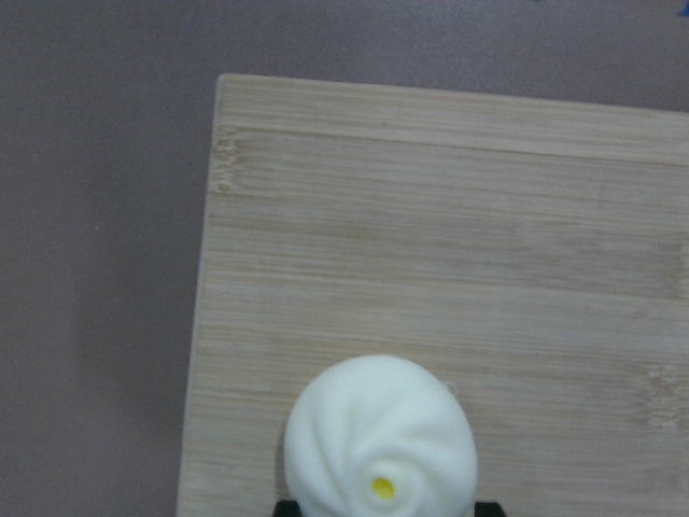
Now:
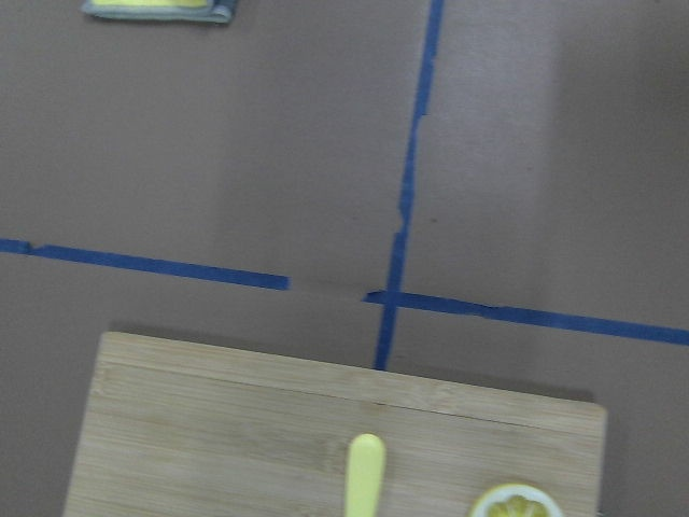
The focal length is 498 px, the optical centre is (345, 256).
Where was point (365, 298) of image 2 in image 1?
[684, 11]
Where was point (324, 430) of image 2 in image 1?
[674, 225]
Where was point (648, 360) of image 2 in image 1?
out of view
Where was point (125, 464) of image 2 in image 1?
[298, 319]
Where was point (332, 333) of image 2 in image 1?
[636, 73]
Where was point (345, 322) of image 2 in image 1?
[656, 54]
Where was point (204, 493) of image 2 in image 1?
[461, 358]
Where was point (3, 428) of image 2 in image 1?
[22, 285]
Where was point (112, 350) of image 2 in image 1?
[244, 104]
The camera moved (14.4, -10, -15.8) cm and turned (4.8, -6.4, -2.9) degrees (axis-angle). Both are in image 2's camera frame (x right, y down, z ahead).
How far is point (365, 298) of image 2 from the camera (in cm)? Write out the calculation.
In image 1: (684, 11)
Lens distortion: small
Corrected for the turn = (684, 11) rotated by (-4.8, 6.4, 2.9) degrees = (769, 61)
Disparity in x = 769 - 365 = 404 px
Pixels from centre = 769 - 345 = 424 px
Depth = (focal length · move right - pixels from centre · move ahead) / disparity = (498 · 14.4 - 424 · (-15.8)) / 404 = (7171.2 - (-6699.2)) / 404 = 13870.4 / 404 = 34.3 cm
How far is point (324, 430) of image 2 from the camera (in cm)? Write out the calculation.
In image 1: (674, 225)
Lens distortion: small
Corrected for the turn = (674, 225) rotated by (-4.8, 6.4, 2.9) degrees = (761, 286)
Disparity in x = 761 - 324 = 437 px
Pixels from centre = 761 - 345 = 416 px
Depth = (focal length · move right - pixels from centre · move ahead) / disparity = (498 · 14.4 - 416 · (-15.8)) / 437 = (7171.2 - (-6572.8)) / 437 = 13744 / 437 = 31.5 cm
